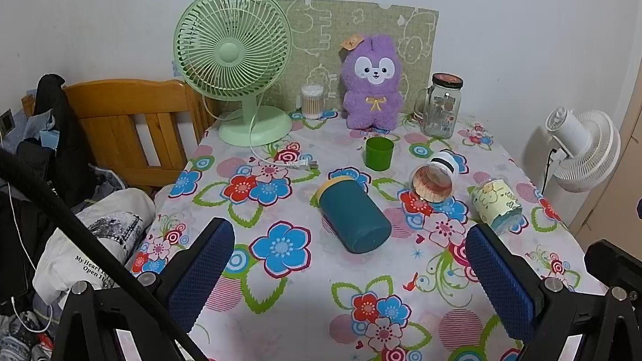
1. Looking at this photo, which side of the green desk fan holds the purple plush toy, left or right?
Right
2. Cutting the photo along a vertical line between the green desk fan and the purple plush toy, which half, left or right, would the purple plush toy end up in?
Right
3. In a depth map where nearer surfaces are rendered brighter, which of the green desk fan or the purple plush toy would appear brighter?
The green desk fan
